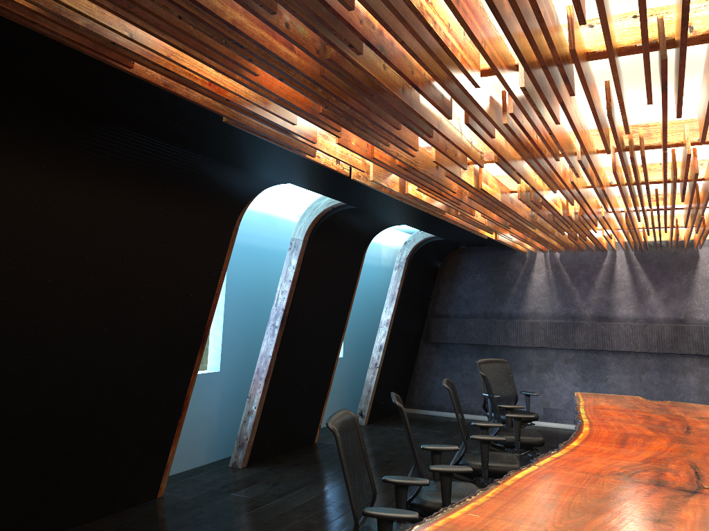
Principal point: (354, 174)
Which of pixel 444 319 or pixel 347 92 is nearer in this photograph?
pixel 347 92

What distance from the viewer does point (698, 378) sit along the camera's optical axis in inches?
371

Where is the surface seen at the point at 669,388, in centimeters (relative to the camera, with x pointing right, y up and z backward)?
(496, -338, -956)

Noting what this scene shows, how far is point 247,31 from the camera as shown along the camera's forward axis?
8.07 ft

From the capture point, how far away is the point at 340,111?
3464 millimetres

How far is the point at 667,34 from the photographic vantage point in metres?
2.83

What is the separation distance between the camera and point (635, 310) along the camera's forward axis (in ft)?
32.8

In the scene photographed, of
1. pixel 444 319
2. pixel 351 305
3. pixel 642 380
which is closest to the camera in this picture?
pixel 351 305

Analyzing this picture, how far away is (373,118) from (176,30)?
53.0 inches

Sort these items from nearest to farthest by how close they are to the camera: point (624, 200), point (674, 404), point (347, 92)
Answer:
point (347, 92)
point (624, 200)
point (674, 404)

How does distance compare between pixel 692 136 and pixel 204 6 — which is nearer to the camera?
pixel 204 6

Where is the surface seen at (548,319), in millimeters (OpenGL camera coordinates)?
(3372, -2534, -10581)

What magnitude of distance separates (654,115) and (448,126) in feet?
8.19

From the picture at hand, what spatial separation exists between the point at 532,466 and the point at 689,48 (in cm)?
300

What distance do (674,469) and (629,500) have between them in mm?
969

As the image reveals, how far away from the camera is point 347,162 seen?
4573mm

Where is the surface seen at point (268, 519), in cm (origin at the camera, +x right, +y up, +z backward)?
(-76, -306, -538)

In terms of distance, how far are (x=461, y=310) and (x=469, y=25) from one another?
377 inches

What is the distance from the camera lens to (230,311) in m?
7.86

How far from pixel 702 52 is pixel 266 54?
9.92 feet

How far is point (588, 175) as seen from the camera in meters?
4.78

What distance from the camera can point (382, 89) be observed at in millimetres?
3136

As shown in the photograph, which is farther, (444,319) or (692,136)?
(444,319)
